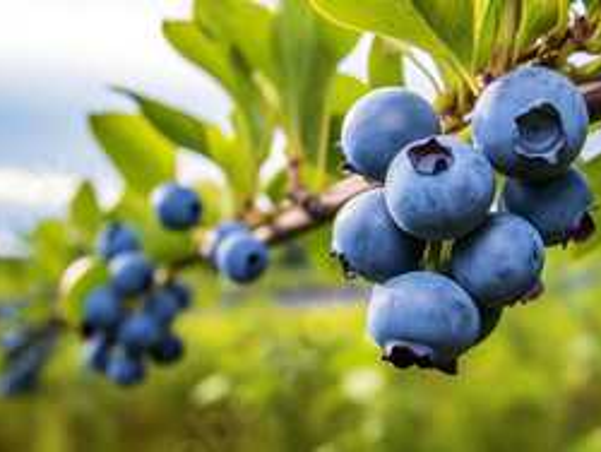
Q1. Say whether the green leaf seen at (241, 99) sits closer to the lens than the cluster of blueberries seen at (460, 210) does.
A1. No

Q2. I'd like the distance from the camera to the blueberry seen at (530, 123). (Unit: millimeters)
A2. 105 mm

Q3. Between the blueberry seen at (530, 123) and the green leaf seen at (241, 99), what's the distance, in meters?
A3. 0.090 m

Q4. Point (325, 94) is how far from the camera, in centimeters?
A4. 16.0 cm

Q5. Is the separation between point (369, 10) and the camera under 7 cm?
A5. No

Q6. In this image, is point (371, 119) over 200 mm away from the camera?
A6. No

